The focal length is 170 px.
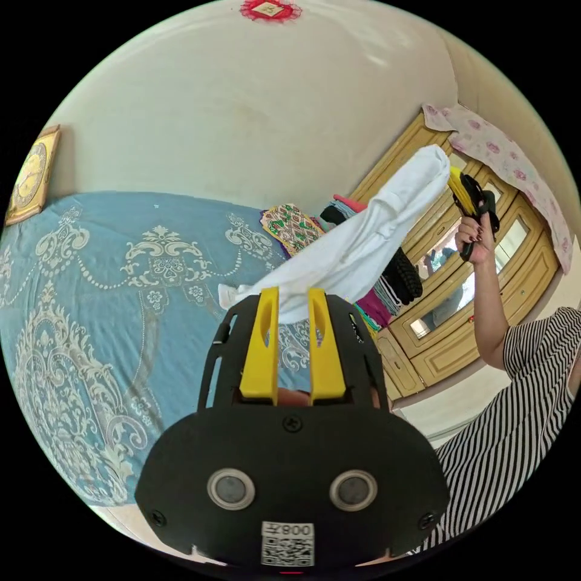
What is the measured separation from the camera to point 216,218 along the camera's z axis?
880mm

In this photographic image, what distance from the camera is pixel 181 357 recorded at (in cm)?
38.4

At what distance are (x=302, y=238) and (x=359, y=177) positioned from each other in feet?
4.190

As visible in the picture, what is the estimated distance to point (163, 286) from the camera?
47.0 cm

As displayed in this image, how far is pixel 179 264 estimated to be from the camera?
0.560 meters

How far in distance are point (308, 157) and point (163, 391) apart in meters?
1.603

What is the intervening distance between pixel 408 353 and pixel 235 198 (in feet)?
7.522

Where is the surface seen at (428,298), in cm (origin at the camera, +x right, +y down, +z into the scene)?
(141.9, 2.4, 144.4)

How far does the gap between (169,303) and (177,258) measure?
0.709ft

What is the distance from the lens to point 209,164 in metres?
0.778

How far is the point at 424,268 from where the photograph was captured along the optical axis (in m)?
1.400

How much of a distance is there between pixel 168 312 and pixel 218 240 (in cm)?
47.4

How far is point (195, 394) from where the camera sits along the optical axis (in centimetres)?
35.1

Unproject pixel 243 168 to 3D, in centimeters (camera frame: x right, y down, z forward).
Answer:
(-32.4, -85.4, 92.8)

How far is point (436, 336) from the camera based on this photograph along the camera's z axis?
1.400 m

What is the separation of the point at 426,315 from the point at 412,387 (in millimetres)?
908

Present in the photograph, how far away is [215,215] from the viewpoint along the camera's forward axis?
35.12 inches

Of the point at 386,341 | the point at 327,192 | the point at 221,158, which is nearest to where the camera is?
the point at 221,158

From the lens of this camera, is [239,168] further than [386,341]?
No

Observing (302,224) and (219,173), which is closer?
(219,173)

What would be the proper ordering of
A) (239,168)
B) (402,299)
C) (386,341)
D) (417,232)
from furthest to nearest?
1. (386,341)
2. (417,232)
3. (402,299)
4. (239,168)

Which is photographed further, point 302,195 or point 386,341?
point 386,341

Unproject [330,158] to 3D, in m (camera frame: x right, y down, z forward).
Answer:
(0.331, -1.194, 1.173)
